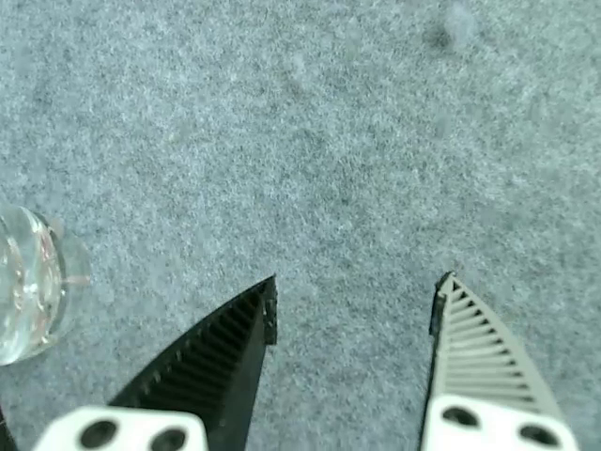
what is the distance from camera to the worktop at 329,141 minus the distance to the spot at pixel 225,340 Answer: approximately 69 millimetres
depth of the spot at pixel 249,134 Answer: approximately 181 millimetres
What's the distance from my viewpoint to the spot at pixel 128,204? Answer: approximately 186 millimetres
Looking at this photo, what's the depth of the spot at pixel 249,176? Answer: approximately 178 millimetres
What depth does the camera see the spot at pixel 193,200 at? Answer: approximately 181 millimetres
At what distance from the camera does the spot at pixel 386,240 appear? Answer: approximately 163 millimetres
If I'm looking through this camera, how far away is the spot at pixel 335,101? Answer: approximately 176 millimetres
